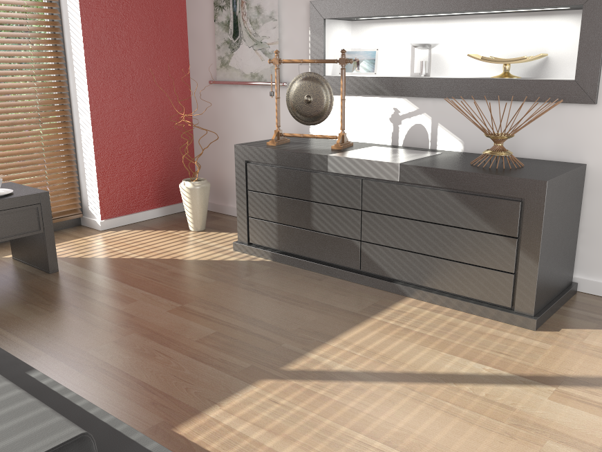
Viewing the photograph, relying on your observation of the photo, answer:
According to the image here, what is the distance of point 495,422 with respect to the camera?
1.83 metres

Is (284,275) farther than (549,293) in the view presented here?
Yes

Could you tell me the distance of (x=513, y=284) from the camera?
2489mm

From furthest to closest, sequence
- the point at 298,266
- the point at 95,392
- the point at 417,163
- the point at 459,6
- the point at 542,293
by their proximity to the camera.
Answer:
the point at 298,266 > the point at 459,6 > the point at 417,163 > the point at 542,293 > the point at 95,392

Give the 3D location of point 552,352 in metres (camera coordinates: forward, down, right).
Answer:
(2.26, 0.47, 0.94)

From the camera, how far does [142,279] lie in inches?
121

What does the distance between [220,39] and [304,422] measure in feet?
9.49

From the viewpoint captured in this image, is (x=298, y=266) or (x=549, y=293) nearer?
(x=549, y=293)

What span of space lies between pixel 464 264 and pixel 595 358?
63 cm

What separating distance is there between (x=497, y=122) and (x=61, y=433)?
2.41 metres

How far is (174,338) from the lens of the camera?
95.0 inches

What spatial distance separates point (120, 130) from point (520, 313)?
2.71 meters

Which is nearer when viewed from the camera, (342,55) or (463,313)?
(463,313)

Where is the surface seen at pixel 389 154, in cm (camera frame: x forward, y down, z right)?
(298, -35, 43)

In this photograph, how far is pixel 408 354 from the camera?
2261 millimetres

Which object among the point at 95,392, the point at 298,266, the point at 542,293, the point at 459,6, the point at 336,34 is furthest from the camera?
the point at 336,34

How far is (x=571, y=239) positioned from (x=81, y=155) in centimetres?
293

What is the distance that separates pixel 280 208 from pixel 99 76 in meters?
1.50

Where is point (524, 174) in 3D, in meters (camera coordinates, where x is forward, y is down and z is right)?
(2.44, -0.20, 0.89)

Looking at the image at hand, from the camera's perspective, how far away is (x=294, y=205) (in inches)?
125

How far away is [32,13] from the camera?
3.66 meters

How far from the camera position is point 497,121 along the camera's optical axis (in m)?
2.96

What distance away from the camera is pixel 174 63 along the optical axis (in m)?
4.20
